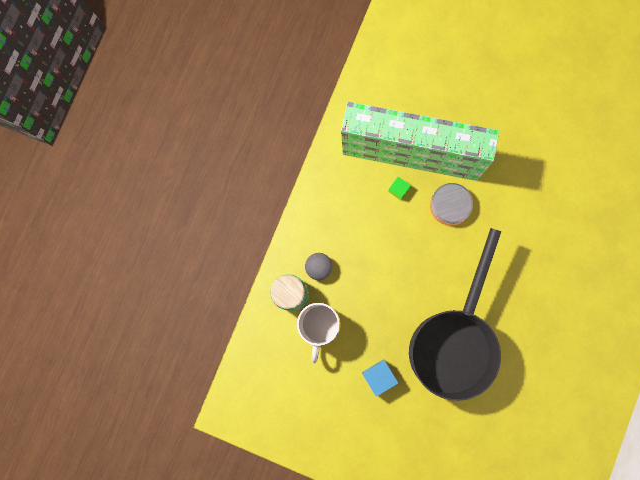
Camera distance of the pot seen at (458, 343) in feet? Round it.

about 5ft

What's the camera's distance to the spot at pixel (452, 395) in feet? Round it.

about 4ft

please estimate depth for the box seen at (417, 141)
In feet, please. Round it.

about 4ft

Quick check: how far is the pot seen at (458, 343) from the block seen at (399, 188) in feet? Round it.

about 1ft

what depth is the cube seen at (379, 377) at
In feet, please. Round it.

about 4ft

